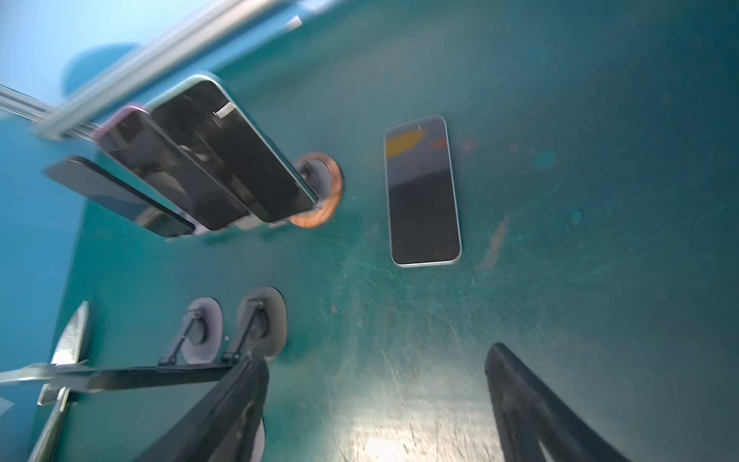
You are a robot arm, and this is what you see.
Q: What is the 3D position of the phone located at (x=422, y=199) relative to the camera, given as x, y, z in metres with axes x right, y down, z forward?
A: (0.052, -0.012, 0.271)
